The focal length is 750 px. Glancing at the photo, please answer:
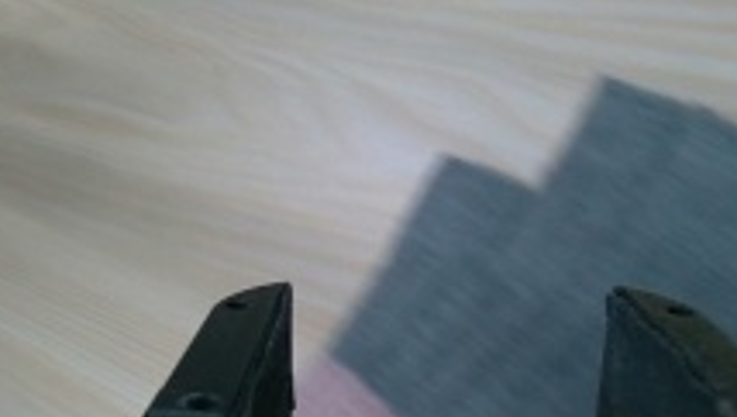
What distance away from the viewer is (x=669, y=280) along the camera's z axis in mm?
170

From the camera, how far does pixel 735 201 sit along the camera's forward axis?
171 millimetres

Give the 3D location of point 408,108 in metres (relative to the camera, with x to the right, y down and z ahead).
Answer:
(0.012, -0.030, 0.230)

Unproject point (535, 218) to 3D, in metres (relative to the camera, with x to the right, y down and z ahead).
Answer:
(0.042, 0.003, 0.189)

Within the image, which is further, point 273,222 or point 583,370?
point 273,222

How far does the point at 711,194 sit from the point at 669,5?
0.064 meters

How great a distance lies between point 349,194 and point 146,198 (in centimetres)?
7.7

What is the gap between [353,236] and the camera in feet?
0.719

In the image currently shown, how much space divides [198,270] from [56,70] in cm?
12.1

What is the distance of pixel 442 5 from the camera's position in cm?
24.1

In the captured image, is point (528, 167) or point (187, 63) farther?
point (187, 63)

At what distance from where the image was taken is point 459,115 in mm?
222

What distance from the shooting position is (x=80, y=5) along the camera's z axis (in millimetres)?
313

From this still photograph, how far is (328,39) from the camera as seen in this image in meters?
0.253

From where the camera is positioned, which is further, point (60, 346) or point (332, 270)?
point (60, 346)

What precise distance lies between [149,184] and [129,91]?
1.71 inches

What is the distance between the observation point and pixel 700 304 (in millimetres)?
165

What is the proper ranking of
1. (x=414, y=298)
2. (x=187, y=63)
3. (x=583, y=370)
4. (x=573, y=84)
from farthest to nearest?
(x=187, y=63) > (x=573, y=84) > (x=414, y=298) > (x=583, y=370)

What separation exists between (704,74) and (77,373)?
206mm

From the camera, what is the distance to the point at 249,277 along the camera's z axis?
0.227 meters

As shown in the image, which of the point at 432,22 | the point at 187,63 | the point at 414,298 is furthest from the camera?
the point at 187,63

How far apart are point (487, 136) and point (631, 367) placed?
0.130 metres

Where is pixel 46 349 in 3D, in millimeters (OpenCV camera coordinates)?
(-108, 47, 247)
